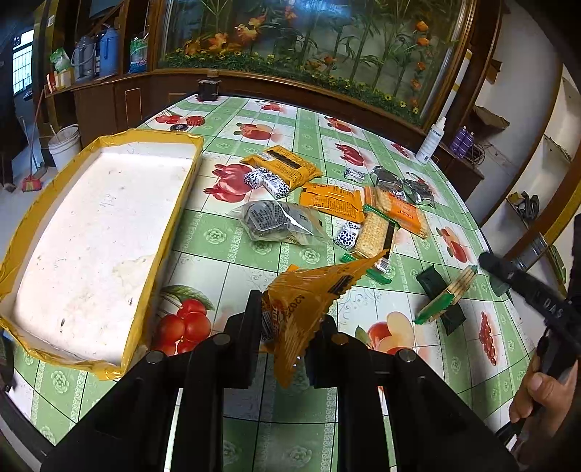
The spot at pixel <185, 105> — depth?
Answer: The spot at pixel <185, 105> has a depth from the camera of 18.0 in.
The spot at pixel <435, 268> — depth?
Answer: The spot at pixel <435, 268> has a depth from the camera of 10.6 in.
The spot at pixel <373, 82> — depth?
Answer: The spot at pixel <373, 82> has a depth from the camera of 40.6 in.
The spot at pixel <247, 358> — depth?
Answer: The spot at pixel <247, 358> has a depth from the camera of 2.8 in.
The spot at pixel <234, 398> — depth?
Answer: The spot at pixel <234, 398> has a depth from the camera of 5.1 in.
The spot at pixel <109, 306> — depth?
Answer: The spot at pixel <109, 306> has a depth from the camera of 5.7 in.
